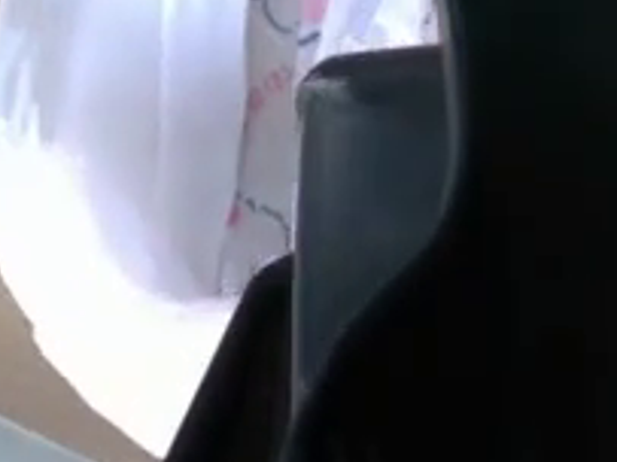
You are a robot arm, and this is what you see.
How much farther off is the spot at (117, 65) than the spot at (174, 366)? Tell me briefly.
The spot at (117, 65) sits 12.7 cm further back.
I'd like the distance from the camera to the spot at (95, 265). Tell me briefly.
It's roughly 46.3 cm from the lens.
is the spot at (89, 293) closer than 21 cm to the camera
No
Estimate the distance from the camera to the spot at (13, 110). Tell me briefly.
That's 51.6 cm.
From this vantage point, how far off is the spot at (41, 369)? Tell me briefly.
I'd estimate 54.6 cm.
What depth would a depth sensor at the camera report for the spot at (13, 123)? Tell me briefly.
Estimated at 51.1 cm.
